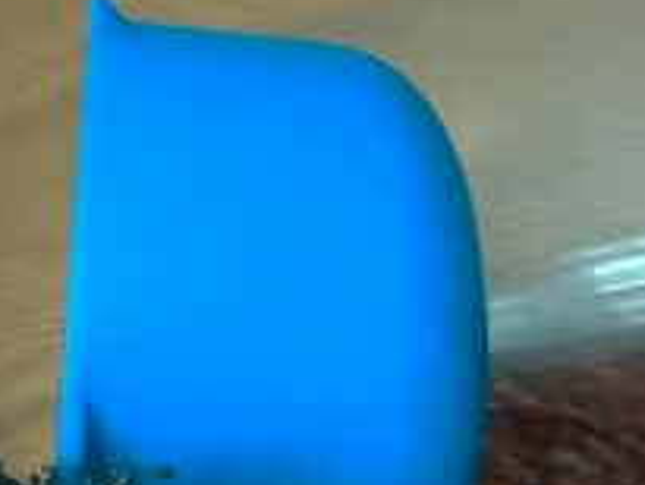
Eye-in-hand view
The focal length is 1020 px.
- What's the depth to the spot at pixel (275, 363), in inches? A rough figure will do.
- 4 inches.
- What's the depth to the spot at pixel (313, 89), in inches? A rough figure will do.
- 5 inches.
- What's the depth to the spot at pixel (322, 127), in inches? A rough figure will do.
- 4 inches.
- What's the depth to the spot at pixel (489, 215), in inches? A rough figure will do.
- 12 inches.
